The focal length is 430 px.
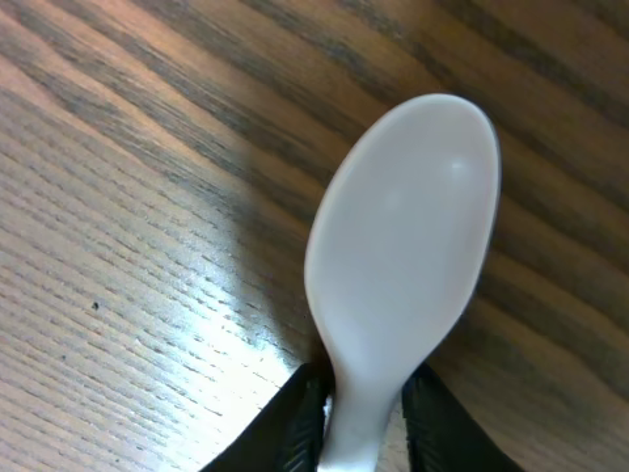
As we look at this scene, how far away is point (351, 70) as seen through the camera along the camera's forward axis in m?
0.077

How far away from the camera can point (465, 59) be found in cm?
7.3

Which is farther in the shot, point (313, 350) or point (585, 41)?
point (313, 350)

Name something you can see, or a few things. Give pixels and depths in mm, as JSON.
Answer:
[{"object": "spoon", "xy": [402, 249], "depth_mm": 80}]

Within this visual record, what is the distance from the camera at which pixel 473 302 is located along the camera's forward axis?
0.086 metres

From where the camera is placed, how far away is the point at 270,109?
0.081m

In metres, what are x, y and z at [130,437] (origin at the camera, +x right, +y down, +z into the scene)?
(-0.045, 0.049, 0.109)

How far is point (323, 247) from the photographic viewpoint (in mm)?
82

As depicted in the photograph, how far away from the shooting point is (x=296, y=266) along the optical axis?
89 mm

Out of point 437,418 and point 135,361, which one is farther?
point 135,361

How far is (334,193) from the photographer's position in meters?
0.080

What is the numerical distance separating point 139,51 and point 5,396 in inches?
3.46

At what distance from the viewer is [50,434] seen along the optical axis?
111 mm

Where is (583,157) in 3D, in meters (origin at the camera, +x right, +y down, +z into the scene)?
(0.051, -0.015, 0.075)

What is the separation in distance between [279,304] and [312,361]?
15 millimetres

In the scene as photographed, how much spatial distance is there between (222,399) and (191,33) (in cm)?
7.8
